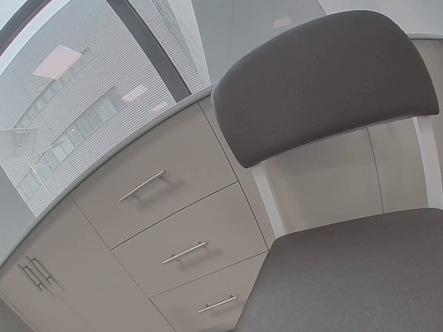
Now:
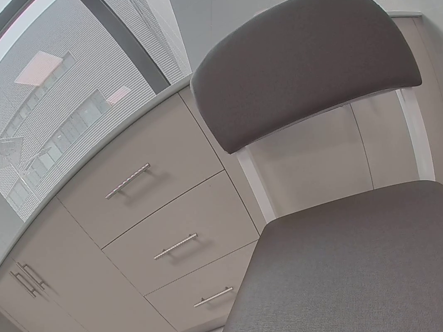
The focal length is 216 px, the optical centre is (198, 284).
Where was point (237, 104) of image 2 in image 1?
[256, 120]
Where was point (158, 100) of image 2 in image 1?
[178, 108]
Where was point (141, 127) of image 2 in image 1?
[159, 134]
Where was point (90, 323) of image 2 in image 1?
[94, 320]
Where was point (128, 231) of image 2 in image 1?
[139, 234]
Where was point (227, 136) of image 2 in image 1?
[244, 151]
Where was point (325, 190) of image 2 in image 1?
[334, 208]
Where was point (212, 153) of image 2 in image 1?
[227, 165]
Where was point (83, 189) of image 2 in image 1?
[98, 189]
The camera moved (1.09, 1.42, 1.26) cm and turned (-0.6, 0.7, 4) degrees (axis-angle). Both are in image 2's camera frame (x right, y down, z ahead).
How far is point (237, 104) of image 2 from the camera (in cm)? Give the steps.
In image 1: (256, 120)
Lens distortion: too large to triangulate
Estimated depth: about 31.0 cm
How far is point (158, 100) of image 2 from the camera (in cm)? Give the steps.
In image 1: (178, 108)
Lens distortion: too large to triangulate
Estimated depth: about 39.8 cm
